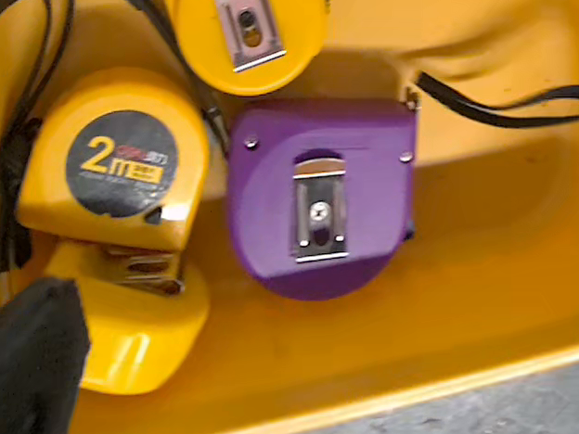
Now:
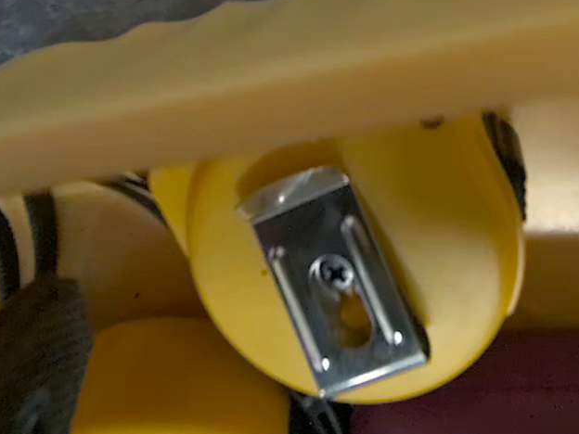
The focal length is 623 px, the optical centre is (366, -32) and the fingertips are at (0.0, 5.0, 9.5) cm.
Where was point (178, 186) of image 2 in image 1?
out of view
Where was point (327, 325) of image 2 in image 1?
[240, 39]
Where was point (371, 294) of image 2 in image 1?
[263, 24]
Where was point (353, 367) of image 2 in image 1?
[251, 57]
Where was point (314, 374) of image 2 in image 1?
[230, 63]
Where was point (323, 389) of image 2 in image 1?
[233, 73]
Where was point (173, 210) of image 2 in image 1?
out of view
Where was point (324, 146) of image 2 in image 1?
out of view
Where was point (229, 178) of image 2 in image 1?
out of view
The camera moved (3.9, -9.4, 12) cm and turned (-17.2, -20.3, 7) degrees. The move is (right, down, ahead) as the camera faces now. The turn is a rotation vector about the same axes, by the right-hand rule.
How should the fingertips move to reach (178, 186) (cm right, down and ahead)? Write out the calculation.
Same point in image 1: out of view, so can't triangulate
Depth by eye ≈ 9.7 cm
Right of the camera ≈ -2.9 cm
Down from the camera ≈ 3.2 cm
Offset = (right, down, depth) - fingertips = (-2.9, 3.2, 9.7) - (0.0, 5.0, 9.5) = (-2.9, -1.8, 0.2) cm
Is that point where the fingertips would close? maybe
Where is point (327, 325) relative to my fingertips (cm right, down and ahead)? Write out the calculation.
Same point in image 1: (240, 39)
Lens distortion: small
Corrected for the turn = (240, 39) rotated by (17.2, 20.3, -7) degrees = (462, -150)
Shift in y = -150 - 325 = -475 px
Pixels from centre = -150 - (-32) = -118 px
Depth = (focal length · move down - pixels from centre · move ahead) / shift = (623 · (-9.4) - (-118) · 12) / (-475) = (-5856.2 - (-1416)) / (-475) = -4440.2 / (-475) = 9.3 cm
Right of the camera ≈ -0.6 cm
Down from the camera ≈ 5.0 cm
Offset = (right, down, depth) - fingertips = (-0.6, 5.0, 9.3) - (0.0, 5.0, 9.5) = (-0.6, 0.0, -0.2) cm
Is that point where the fingertips would close? yes
